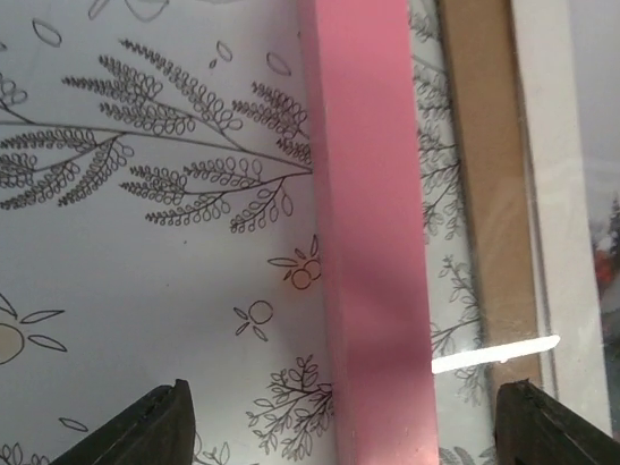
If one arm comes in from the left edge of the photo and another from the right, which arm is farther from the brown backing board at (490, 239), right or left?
Left
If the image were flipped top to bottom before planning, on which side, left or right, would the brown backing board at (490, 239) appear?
Right
